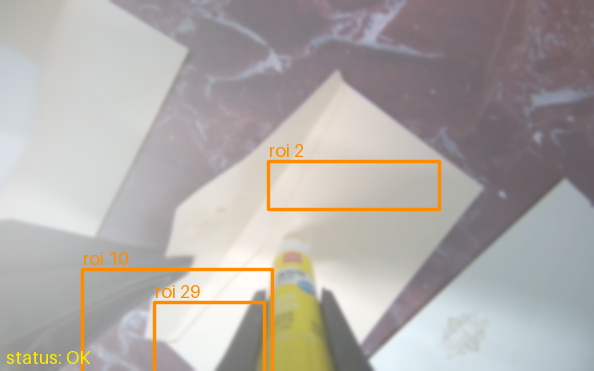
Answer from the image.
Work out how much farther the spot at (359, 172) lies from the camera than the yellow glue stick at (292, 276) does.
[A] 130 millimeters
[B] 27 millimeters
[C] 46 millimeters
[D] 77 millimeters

C

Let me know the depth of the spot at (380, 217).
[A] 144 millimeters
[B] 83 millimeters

A

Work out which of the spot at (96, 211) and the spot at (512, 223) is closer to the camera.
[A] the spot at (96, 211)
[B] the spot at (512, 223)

B

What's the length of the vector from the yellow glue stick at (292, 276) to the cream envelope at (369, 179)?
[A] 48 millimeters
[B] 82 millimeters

B

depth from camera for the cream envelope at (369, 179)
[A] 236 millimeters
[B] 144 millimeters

B

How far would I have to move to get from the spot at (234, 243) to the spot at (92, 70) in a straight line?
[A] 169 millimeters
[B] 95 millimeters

A

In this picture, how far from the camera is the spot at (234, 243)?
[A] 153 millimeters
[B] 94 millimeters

A

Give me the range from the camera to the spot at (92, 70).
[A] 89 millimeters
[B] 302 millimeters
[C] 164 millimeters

C

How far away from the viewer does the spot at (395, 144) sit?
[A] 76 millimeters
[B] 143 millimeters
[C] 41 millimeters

B

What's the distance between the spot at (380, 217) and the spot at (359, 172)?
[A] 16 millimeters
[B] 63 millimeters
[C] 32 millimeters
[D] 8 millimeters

C

